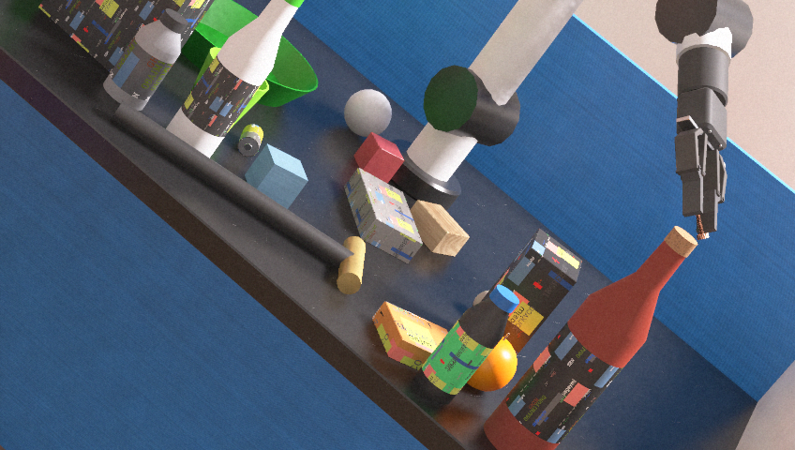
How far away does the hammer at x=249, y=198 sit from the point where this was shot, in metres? 1.92 meters.
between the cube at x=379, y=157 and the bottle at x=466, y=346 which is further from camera The cube.
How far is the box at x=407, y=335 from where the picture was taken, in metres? 1.85 meters.
